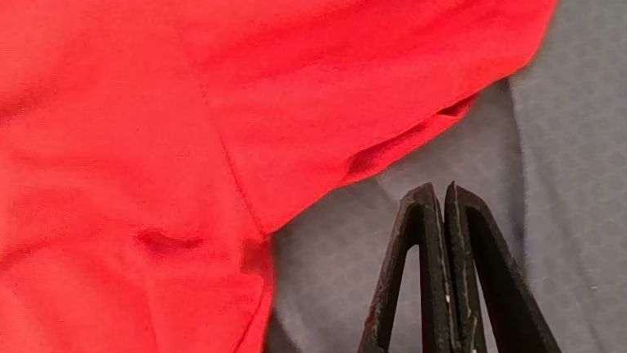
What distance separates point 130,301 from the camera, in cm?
About 21.7 cm
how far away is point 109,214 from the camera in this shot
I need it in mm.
About 216 mm
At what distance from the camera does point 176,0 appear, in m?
About 0.210 m
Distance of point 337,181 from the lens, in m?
About 0.199 m
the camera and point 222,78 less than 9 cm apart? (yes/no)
No
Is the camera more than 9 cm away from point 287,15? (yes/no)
Yes
